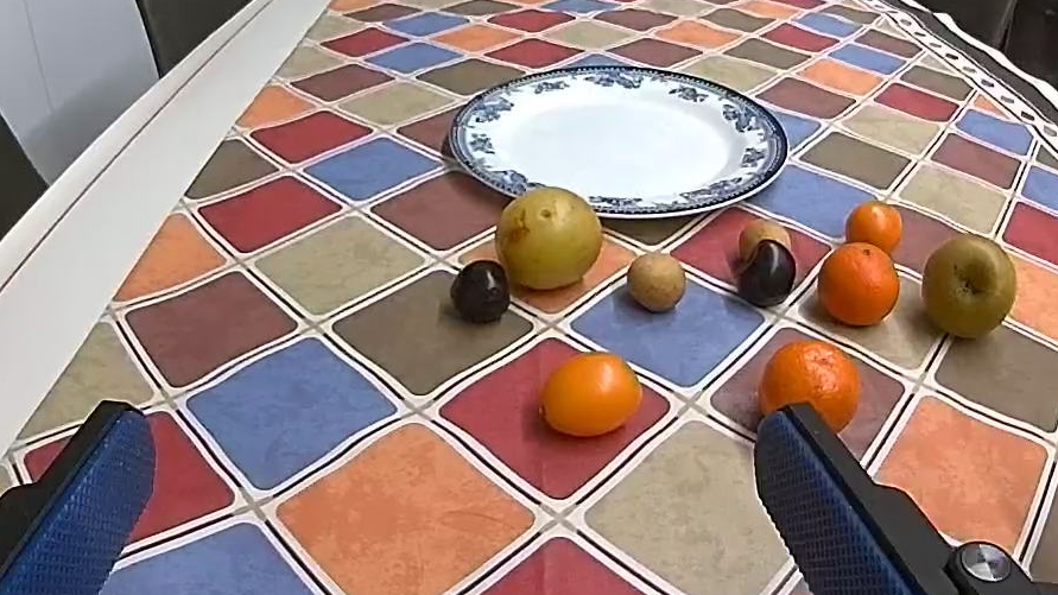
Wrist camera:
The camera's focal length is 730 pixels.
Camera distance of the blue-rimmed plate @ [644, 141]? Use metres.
Approx. 0.460 metres
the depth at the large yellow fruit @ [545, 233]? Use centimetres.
Approx. 31.4 centimetres
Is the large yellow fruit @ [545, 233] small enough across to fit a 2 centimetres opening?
Nope
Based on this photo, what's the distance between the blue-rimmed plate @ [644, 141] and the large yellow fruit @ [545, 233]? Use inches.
Approx. 6.9 inches
